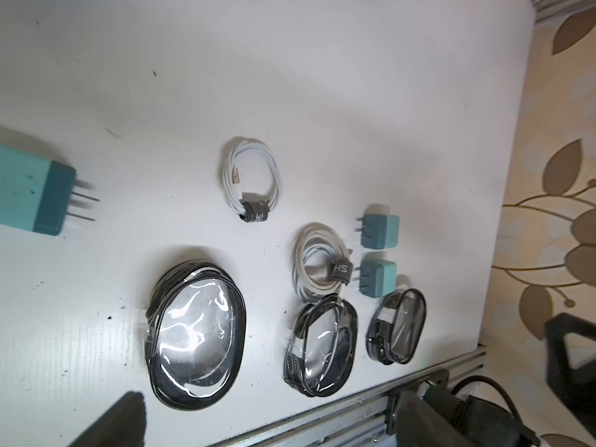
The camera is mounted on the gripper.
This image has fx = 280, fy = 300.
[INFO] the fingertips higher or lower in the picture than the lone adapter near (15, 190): lower
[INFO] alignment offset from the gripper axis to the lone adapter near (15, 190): 5.5 inches left / 1.7 inches up
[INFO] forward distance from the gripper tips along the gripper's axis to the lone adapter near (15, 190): 3.5 inches
